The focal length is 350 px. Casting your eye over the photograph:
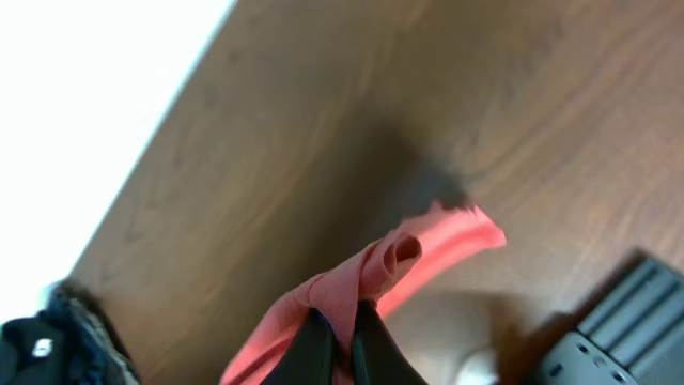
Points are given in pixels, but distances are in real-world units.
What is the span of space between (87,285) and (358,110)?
2.345ft

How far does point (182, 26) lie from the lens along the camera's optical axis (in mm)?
596

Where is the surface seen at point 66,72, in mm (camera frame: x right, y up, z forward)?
(-414, 181, 523)

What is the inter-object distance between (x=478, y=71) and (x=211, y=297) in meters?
0.55

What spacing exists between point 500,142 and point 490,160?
26 mm

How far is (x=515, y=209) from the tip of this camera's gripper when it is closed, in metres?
0.38

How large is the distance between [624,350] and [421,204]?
25.2 centimetres

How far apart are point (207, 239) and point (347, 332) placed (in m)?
0.60

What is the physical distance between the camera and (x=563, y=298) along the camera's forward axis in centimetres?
38.3

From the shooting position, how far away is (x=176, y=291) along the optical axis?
0.64 m

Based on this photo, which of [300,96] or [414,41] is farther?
[300,96]

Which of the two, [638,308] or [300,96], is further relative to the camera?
[300,96]

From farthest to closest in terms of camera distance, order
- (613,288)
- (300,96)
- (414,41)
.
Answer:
(300,96) → (414,41) → (613,288)

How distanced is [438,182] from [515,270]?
0.14 meters

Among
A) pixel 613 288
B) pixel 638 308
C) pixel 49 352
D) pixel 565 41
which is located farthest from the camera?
pixel 49 352

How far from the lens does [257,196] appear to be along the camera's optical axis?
582 millimetres

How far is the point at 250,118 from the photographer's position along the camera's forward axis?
607 mm

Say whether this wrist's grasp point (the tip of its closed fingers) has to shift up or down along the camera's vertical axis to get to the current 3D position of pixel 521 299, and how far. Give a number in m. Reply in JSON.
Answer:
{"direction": "down", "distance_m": 0.092}

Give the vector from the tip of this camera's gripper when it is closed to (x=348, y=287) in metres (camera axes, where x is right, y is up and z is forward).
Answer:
(0.003, 0.011, -0.007)

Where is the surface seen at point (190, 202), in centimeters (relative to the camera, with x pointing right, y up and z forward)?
(-27.7, -2.2, 64.8)

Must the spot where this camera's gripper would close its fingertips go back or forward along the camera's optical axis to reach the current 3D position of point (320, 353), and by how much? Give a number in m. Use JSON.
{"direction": "back", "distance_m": 0.033}

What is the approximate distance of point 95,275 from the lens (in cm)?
74.9

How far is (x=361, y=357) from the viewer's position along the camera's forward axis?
61 mm

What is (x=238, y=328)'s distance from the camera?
1.869 ft

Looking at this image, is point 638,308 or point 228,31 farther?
point 228,31

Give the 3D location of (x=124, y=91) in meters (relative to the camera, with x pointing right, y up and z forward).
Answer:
(-0.374, 0.174, 0.600)

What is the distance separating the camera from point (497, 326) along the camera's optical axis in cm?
40.9
